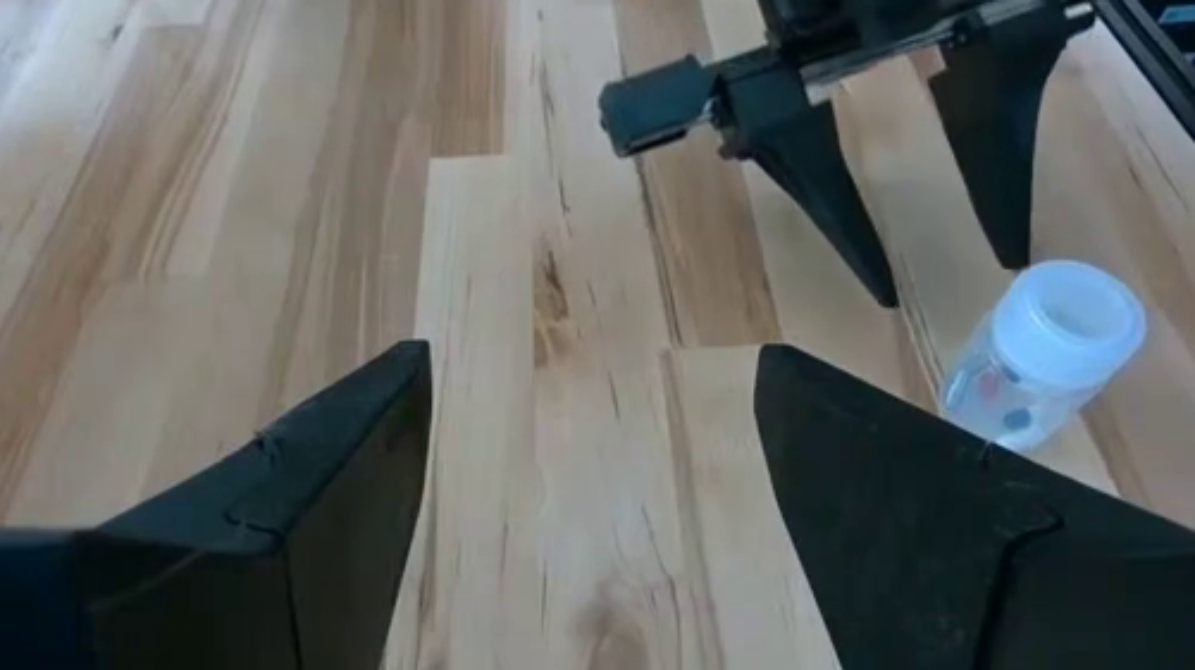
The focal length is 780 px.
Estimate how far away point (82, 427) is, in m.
0.28
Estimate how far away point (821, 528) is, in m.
0.09
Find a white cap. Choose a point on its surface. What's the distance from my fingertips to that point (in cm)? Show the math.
Where the fingertips would meet: pixel (611, 382), depth ≈ 11.0 cm
White cap: pixel (1067, 323), depth ≈ 20.8 cm
Forward = object depth − fingertip depth = 20.8 − 11.0 = 9.8 cm
Right of the fingertips ≈ 13.3 cm
Down from the fingertips ≈ 0.1 cm
Straight-line distance = √(forward² + right² + down²) = √(9.8² + 13.3² + 0.1²) = 16.5 cm
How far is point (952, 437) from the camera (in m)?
0.08
